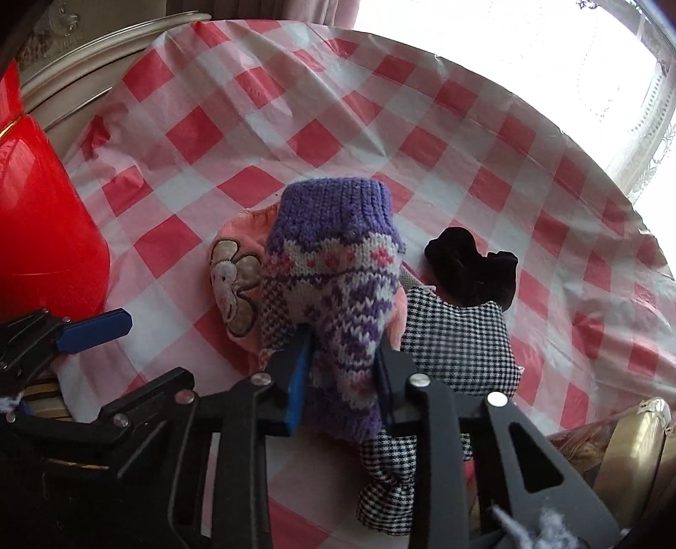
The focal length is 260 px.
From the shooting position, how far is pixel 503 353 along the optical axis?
0.445ft

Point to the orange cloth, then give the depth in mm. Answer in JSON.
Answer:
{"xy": [237, 287], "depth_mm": 151}

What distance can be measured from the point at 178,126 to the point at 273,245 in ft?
0.807

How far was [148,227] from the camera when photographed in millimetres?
205

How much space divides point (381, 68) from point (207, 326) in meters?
0.442

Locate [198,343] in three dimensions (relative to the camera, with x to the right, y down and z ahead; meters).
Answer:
(-0.100, 0.056, 0.157)

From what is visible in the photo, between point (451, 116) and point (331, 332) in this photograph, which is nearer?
point (331, 332)

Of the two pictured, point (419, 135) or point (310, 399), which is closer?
point (310, 399)

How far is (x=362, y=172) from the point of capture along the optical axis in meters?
0.313

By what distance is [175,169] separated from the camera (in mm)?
251

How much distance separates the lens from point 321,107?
0.304 metres

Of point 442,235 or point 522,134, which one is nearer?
point 442,235

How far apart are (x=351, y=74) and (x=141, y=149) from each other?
13.07 inches

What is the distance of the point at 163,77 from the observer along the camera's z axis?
0.639ft

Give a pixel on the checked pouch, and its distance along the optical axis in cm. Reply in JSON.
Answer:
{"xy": [456, 338], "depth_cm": 13.7}

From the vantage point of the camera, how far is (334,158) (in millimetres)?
315

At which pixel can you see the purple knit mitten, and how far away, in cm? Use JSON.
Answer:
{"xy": [338, 270], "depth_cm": 11.1}

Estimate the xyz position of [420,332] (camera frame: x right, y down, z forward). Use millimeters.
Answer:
(45, 39, 138)

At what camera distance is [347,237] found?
114 mm

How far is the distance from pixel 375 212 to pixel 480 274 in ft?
0.495
